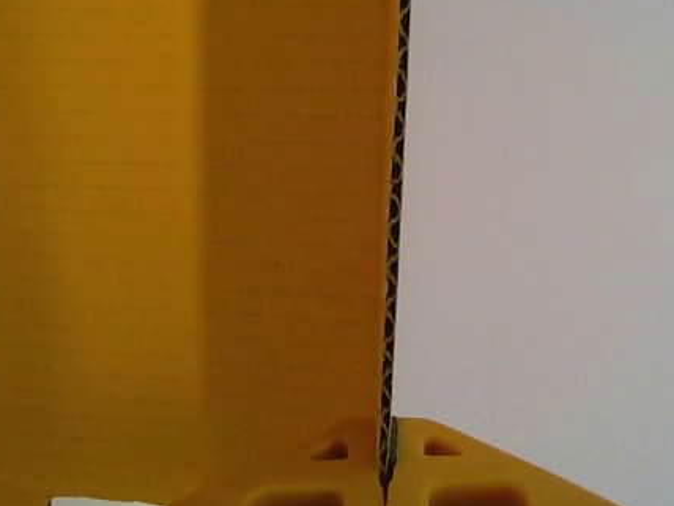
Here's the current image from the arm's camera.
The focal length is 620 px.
A string stretched from point (451,131) to point (585,74) would measure nine centimetres.
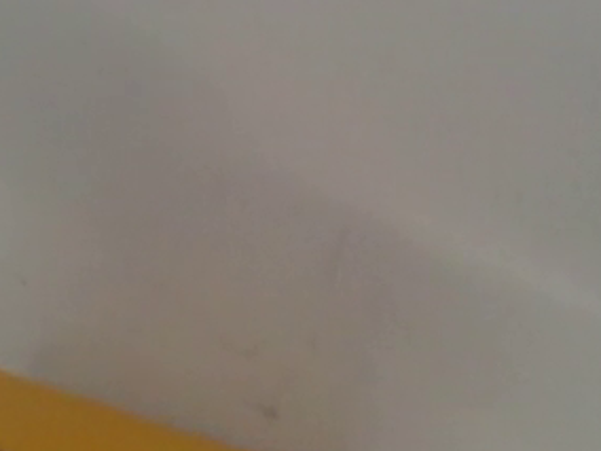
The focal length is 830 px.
A string stretched from point (420,176) to point (68,278) would measure fifteen centimetres.
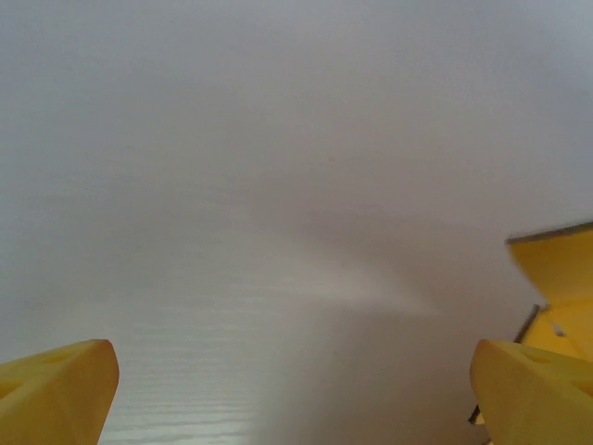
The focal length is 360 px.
A string stretched from point (142,68) to point (326,106) would measure seven centimetres.
